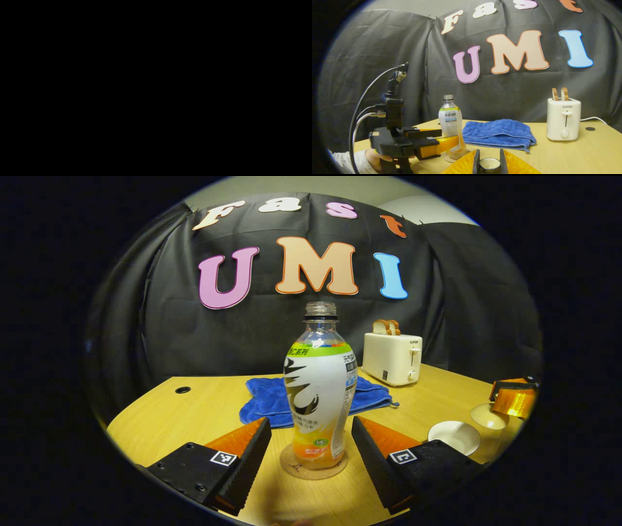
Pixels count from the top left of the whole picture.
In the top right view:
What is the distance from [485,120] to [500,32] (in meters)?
0.736

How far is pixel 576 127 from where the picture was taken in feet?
0.792

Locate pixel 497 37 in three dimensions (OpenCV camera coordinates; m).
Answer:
(0.192, -0.413, 0.748)

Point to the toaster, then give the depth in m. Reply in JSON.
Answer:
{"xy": [564, 119], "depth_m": 0.274}

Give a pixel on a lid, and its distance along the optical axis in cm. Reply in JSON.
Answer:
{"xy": [489, 164], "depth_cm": 10.0}

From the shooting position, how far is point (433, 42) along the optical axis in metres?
1.183

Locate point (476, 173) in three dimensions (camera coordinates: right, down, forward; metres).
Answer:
(0.004, 0.087, 0.077)

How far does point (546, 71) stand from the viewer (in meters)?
0.570

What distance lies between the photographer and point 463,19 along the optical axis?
97.9 centimetres

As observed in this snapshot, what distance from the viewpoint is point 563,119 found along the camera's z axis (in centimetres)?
27.6

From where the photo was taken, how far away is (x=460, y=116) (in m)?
0.310

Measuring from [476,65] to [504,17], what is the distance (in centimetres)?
49.8

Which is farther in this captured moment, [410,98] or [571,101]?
[410,98]

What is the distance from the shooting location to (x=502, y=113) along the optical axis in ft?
2.383

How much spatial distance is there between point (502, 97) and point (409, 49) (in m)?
1.121

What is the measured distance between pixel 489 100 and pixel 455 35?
2.482 ft

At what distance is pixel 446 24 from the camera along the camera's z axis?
1.125 m

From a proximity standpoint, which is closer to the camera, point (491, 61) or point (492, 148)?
point (492, 148)

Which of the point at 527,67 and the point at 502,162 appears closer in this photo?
the point at 502,162
